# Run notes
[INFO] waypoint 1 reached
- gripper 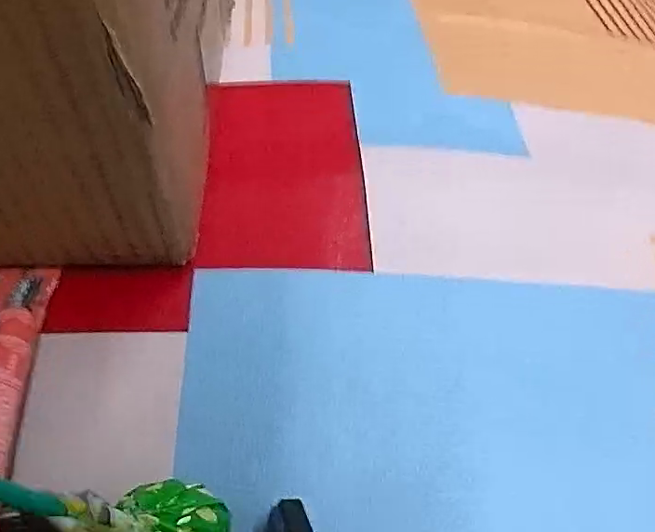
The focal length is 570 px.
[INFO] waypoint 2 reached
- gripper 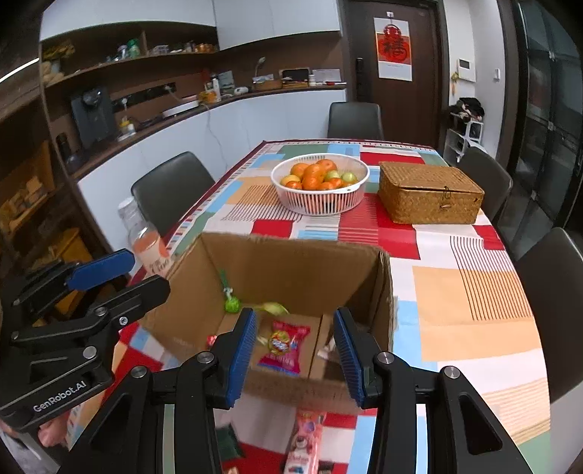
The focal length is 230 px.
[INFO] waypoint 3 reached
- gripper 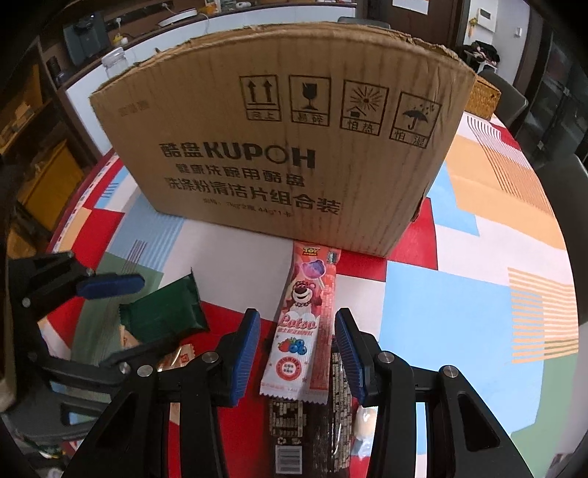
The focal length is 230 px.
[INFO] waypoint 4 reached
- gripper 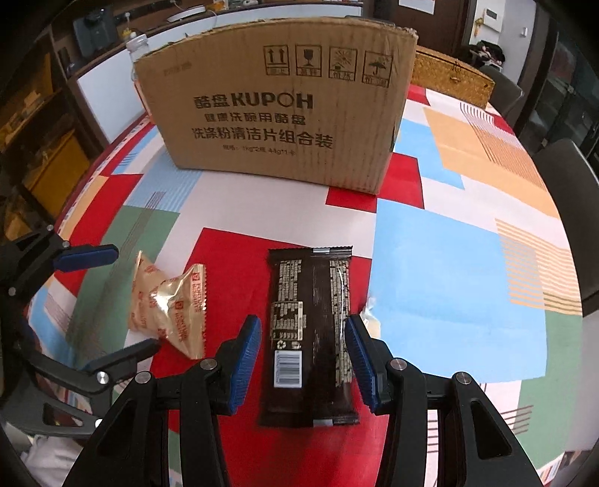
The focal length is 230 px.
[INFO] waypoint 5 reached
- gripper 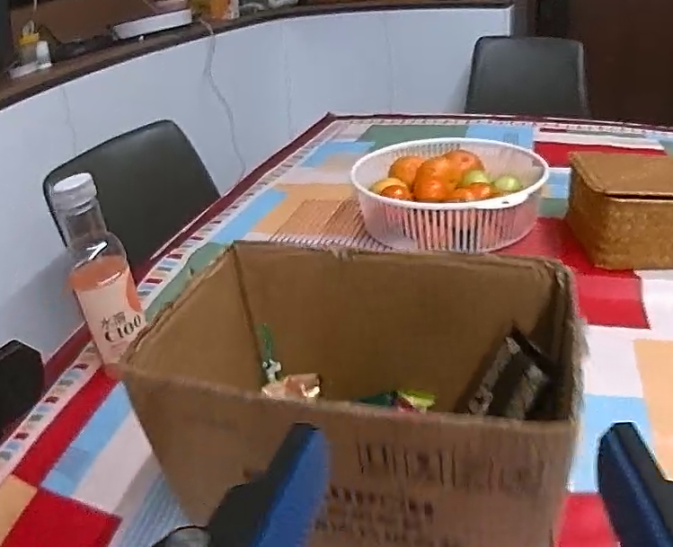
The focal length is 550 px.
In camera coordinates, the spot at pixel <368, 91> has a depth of 82 inches.
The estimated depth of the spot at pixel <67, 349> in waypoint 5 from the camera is 23 inches.
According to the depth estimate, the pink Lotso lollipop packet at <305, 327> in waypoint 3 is 5 inches from the camera.
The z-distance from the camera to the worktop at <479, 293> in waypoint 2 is 12 inches.
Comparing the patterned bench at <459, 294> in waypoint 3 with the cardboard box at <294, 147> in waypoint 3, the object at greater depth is the patterned bench.
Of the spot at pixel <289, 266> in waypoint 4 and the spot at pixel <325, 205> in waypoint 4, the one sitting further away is the spot at pixel <325, 205> in waypoint 4.
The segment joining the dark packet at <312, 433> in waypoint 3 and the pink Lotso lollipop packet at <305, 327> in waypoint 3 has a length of 3 inches.
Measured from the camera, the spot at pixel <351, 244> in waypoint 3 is 7 inches away.
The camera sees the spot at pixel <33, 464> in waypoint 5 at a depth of 17 inches.
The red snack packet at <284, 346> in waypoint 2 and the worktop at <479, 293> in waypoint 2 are 14 inches apart.
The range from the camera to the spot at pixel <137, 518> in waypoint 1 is 4 inches.
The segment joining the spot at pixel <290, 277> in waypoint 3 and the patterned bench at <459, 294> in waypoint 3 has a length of 6 inches.
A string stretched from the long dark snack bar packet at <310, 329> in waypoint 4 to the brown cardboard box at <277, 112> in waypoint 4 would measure 6 inches.
